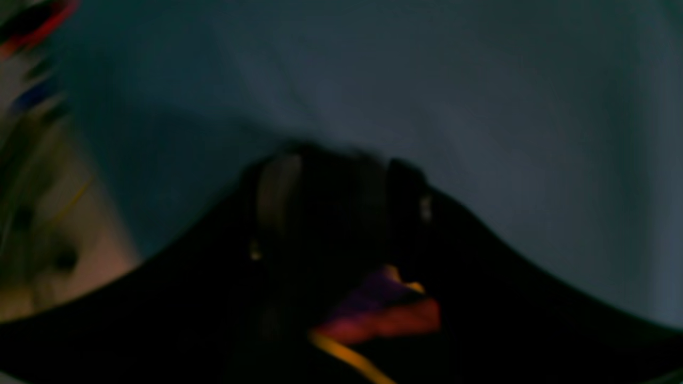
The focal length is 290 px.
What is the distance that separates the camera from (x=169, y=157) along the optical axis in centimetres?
24.7

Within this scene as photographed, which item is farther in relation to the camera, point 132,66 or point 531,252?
point 132,66

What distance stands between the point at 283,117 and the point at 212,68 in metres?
0.083

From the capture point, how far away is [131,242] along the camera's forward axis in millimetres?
247

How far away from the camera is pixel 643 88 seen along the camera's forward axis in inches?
6.39

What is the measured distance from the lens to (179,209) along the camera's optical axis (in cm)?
23.9

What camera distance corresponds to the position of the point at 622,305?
0.158 meters

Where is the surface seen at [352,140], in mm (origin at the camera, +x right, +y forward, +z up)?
(7, 209, 37)

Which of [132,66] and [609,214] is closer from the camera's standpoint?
[609,214]

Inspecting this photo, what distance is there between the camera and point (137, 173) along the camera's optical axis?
253 millimetres

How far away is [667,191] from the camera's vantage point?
0.510 ft

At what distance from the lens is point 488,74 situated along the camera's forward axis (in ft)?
0.617

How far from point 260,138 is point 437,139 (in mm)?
131

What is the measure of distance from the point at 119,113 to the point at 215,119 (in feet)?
0.345

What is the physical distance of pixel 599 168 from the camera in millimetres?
167

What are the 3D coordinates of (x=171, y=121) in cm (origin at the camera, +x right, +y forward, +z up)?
(-14.7, 25.1, 6.1)

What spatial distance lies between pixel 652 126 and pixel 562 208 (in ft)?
0.211

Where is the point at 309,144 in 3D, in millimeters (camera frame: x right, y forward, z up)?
(-25, 217, 35)

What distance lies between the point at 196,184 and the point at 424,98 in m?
0.187

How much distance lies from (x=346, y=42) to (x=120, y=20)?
0.767 feet
